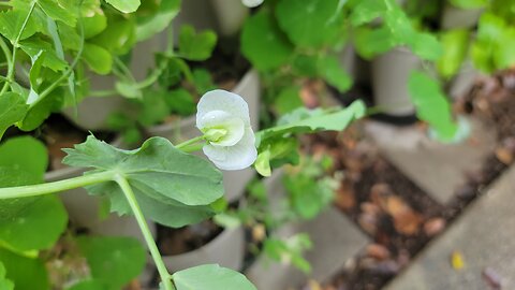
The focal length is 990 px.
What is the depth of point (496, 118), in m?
0.938
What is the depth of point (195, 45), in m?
0.531
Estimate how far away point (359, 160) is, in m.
0.924
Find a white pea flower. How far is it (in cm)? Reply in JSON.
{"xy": [226, 130], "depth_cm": 37.6}
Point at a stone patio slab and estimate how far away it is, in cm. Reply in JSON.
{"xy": [433, 156], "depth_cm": 92.0}
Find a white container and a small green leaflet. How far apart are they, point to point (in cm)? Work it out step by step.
White container: at (192, 131), depth ≈ 59.7 cm
Small green leaflet: at (153, 179), depth ≈ 38.8 cm
Difference across the image ≈ 2.2 cm
Depth difference = 59.7 - 38.8 = 20.9 cm
Straight-line distance = √(difference across the image² + depth difference²) = √(2.2² + 20.9²) = 21.0 cm
